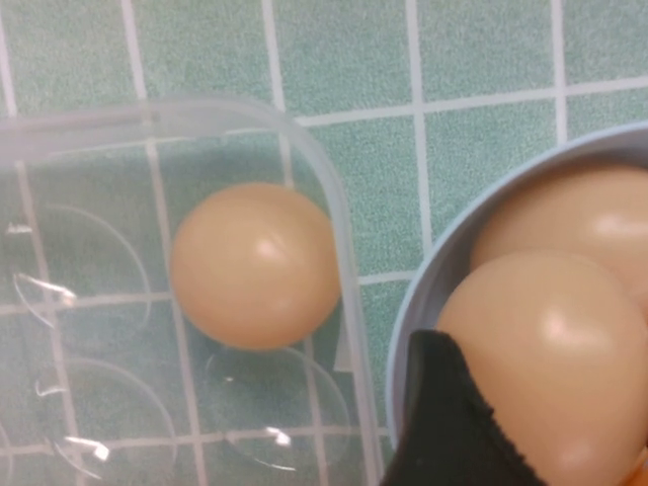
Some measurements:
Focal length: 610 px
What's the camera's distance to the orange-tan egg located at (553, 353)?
Roughly 4.4 in from the viewpoint.
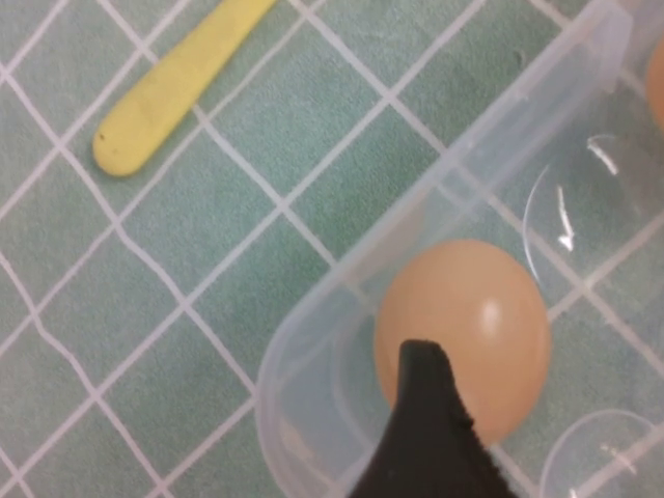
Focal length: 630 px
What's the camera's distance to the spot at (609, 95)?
Roughly 6.8 in from the viewpoint.
